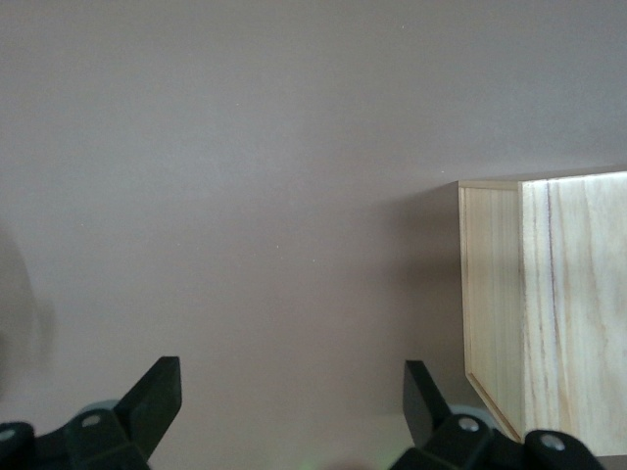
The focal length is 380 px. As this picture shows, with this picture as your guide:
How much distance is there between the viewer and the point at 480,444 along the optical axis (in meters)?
0.097

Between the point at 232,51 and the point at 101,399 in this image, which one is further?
the point at 101,399

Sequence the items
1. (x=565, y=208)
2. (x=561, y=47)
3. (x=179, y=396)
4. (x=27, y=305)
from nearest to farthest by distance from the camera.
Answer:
(x=179, y=396) → (x=565, y=208) → (x=561, y=47) → (x=27, y=305)

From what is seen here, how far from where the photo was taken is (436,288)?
654 millimetres

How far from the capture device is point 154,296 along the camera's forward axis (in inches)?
26.62

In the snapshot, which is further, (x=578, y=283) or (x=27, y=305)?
(x=27, y=305)

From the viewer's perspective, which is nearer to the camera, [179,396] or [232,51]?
[179,396]

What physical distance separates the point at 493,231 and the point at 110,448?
1.687 ft

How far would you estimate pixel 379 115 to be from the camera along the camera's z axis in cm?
61.5

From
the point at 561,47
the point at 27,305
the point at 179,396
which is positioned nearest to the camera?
the point at 179,396

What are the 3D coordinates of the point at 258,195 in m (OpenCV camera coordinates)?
(-0.099, -0.074, 0.642)

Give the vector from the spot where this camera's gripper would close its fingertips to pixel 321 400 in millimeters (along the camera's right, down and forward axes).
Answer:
(20, 235, 530)

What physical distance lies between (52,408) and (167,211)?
45.0 centimetres

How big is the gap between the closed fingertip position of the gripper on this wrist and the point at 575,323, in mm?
416

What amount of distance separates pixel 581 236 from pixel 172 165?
0.594 m

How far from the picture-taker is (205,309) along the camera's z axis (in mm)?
676

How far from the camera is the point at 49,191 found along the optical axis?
0.654 meters

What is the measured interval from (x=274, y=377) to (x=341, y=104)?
0.491 m

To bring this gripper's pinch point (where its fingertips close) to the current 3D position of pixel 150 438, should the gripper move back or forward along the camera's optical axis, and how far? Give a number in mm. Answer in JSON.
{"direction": "back", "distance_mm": 42}

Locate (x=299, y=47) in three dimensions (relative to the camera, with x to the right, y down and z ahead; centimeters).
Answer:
(-2.8, -30.7, 60.4)

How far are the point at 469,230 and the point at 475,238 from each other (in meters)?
0.030

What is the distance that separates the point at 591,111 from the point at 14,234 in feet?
3.273

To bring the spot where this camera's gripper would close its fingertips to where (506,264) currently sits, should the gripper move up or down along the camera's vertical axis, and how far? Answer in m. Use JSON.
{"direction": "up", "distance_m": 0.030}

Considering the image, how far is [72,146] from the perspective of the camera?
0.640 m

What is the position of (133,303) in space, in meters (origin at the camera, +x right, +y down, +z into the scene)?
(-0.329, 0.115, 0.679)

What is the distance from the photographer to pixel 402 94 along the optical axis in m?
0.609

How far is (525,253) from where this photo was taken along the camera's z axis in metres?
0.426
